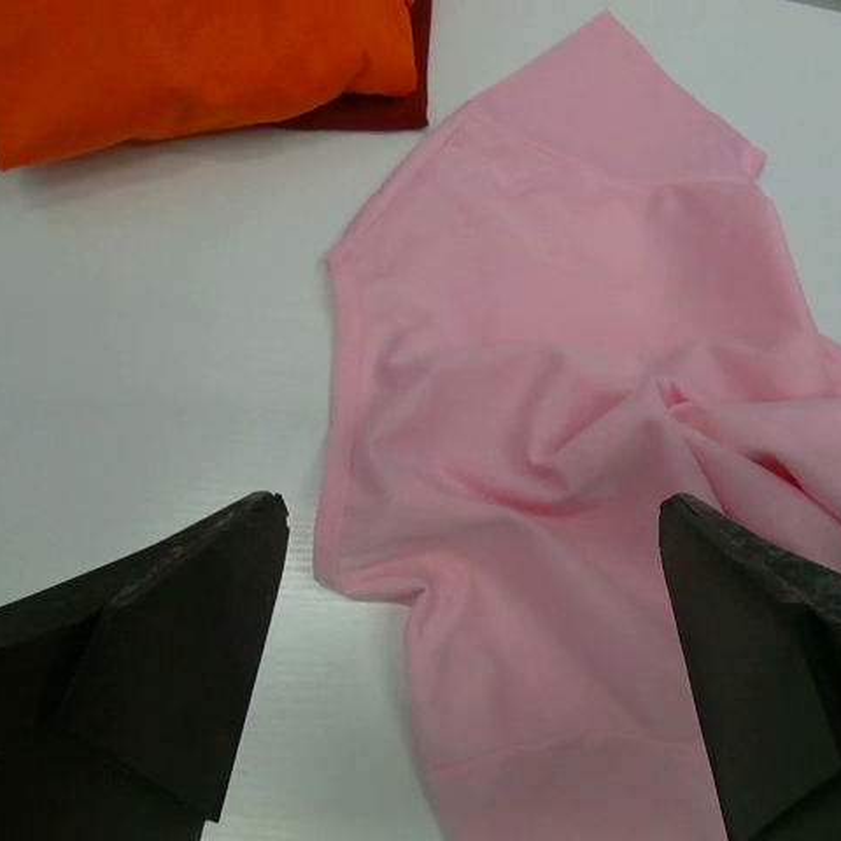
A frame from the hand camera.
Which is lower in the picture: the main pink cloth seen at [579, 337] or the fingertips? The fingertips are lower in the picture.
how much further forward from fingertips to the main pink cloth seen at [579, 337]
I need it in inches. About 8.0in.
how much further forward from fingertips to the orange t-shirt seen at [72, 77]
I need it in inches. About 10.2in.
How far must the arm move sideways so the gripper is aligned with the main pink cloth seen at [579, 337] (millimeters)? It's 51mm right.
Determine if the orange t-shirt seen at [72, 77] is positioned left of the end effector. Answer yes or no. yes
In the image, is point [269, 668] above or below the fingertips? In the image, point [269, 668] is below the fingertips.
